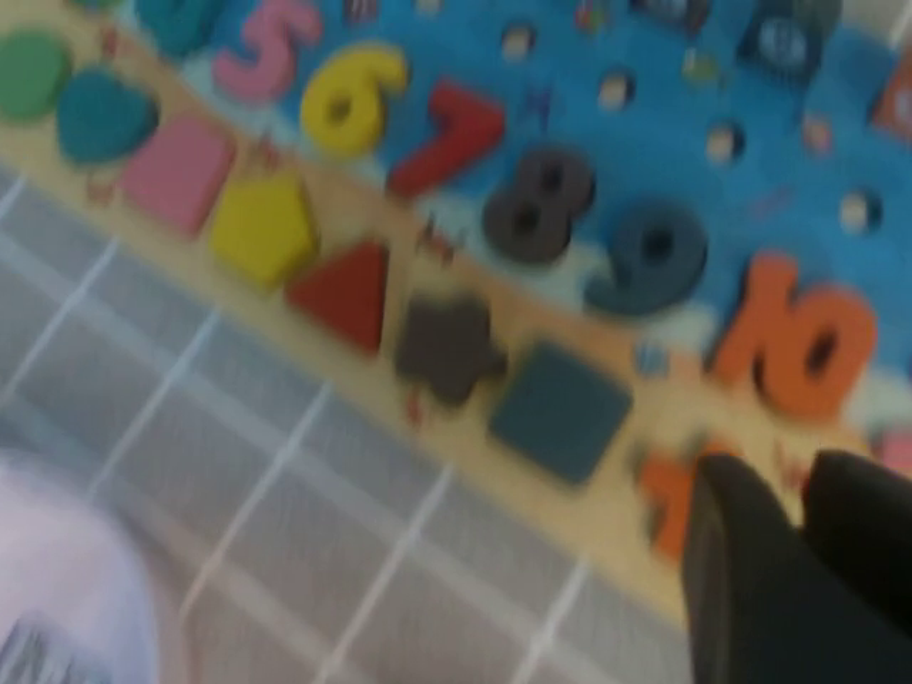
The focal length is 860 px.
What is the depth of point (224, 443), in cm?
28.6
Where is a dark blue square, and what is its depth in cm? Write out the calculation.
Position in the image: (560, 406)
Opposite edges: (508, 383), (609, 441)
Apparent span = sqrt((609 - 508)^2 + (441 - 383)^2) = 116 px
Actual span: about 3.6 cm
Distance = focal length * actual span / apparent span = 860 * 3.6 / 116 = 26.7 cm
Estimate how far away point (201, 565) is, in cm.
27.6
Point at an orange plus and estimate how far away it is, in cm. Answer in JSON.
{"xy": [663, 493], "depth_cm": 24.9}
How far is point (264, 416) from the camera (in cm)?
28.7
